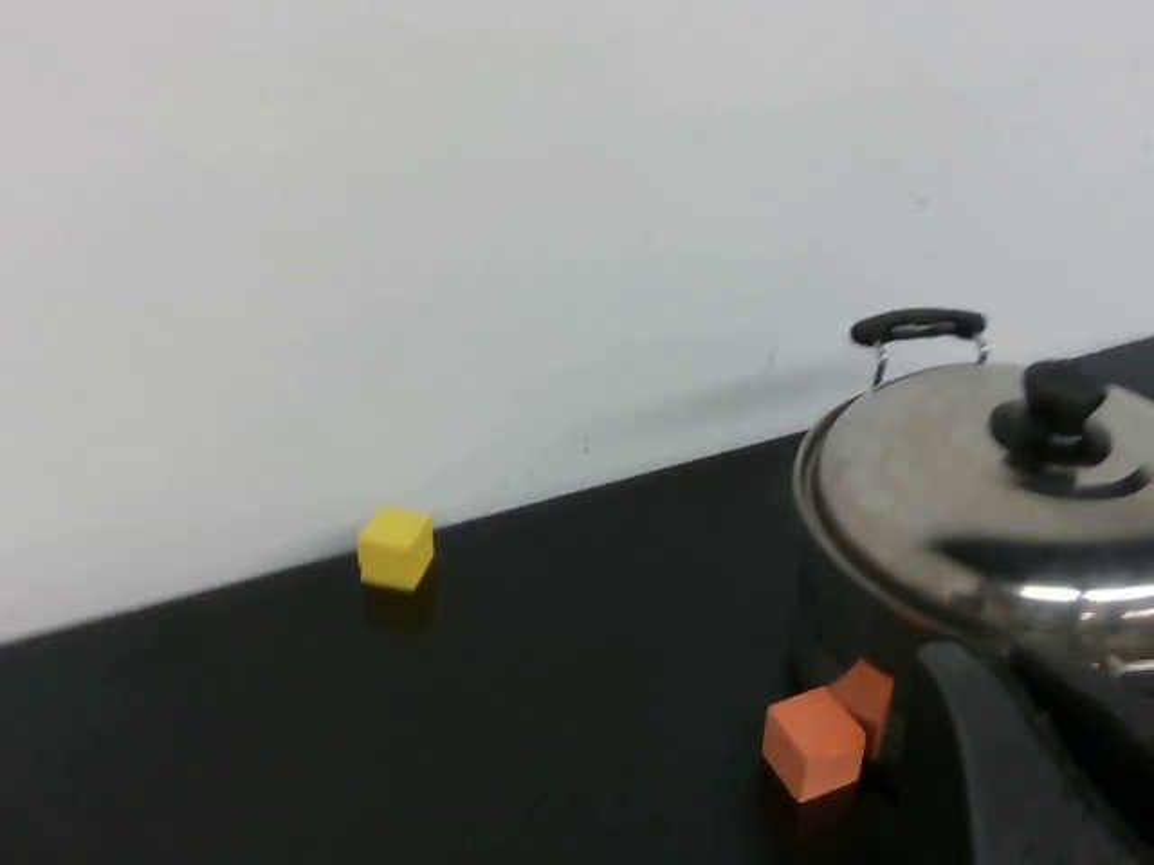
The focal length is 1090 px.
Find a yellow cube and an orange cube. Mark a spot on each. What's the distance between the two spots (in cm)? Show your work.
Yellow cube: pixel (393, 550), depth ≈ 66.7 cm
Orange cube: pixel (812, 743), depth ≈ 54.0 cm
Difference across the image ≈ 24.2 cm
Depth difference = 66.7 − 54.0 = 12.7 cm
Straight-line distance = √(difference across the image² + depth difference²) = √(24.2² + 12.7²) = 27.3 cm
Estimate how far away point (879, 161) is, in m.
0.719
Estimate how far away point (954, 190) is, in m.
0.756
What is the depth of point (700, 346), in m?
0.751
